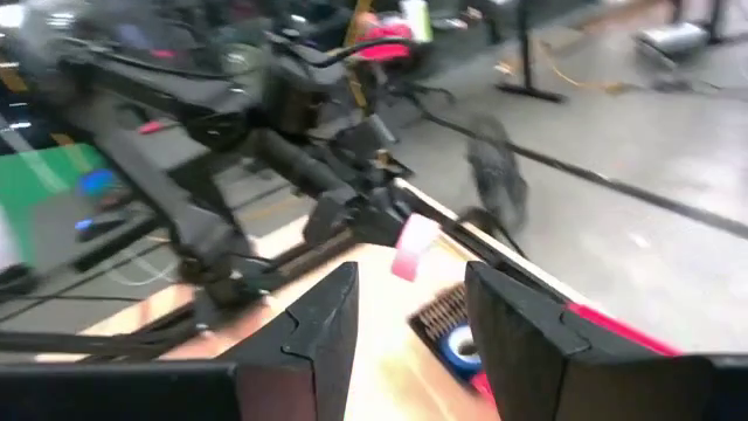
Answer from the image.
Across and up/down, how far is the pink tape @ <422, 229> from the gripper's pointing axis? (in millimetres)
Aligning the claw with the pink tape @ <422, 229> in gripper coordinates takes 31 millimetres right and 100 millimetres down.
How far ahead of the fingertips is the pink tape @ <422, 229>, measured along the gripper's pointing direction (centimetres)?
About 26.3 centimetres.
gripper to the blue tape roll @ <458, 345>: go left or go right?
Easy: right.
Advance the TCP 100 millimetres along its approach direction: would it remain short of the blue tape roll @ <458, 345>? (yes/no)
Yes
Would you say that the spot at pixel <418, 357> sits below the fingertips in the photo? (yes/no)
Yes.
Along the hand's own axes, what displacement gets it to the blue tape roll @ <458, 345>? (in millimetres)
It's 81 millimetres right, 252 millimetres down and 268 millimetres forward in the gripper's frame.
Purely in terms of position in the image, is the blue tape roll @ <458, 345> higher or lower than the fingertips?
The blue tape roll @ <458, 345> is lower in the image.
